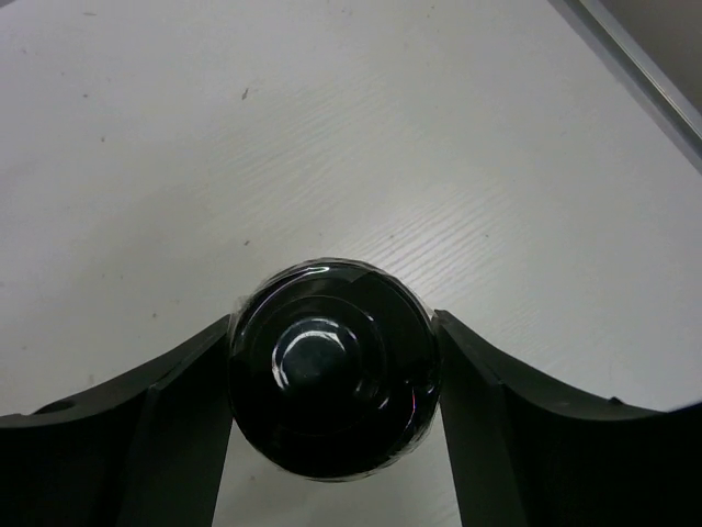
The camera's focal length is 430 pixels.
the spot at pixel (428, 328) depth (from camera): 4.5 in
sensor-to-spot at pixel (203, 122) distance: 9.8 in
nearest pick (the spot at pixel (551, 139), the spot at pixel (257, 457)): the spot at pixel (257, 457)
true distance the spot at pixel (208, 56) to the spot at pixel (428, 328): 9.0 in
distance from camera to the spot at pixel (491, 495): 3.3 in
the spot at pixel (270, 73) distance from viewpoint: 10.0 in
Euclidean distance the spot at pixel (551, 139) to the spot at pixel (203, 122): 7.8 in
